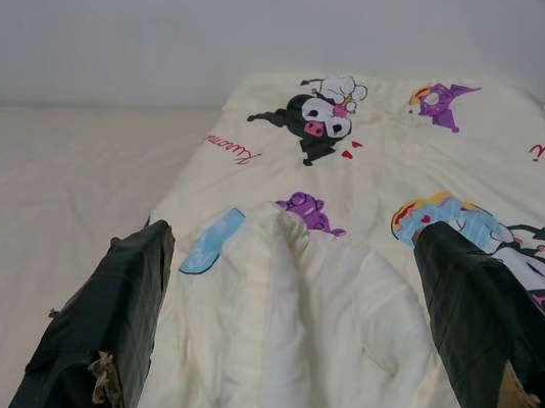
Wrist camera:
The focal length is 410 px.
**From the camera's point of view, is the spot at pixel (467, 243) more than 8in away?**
No

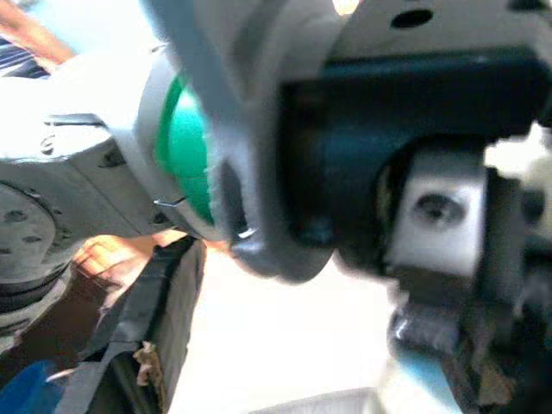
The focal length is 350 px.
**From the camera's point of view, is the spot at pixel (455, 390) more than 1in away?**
Yes

